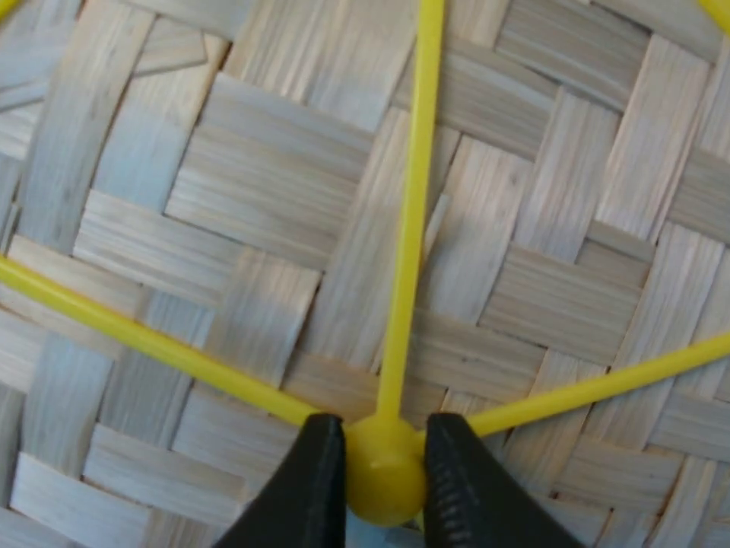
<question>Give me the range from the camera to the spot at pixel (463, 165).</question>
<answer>Along the camera's viewing axis, the spot at pixel (463, 165) is 12.6 cm out.</answer>
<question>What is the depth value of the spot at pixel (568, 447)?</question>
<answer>In camera coordinates, the spot at pixel (568, 447) has a depth of 13.7 cm.</answer>
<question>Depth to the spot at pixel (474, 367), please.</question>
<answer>Measured from the camera, the spot at pixel (474, 367) is 13.1 cm away.</answer>
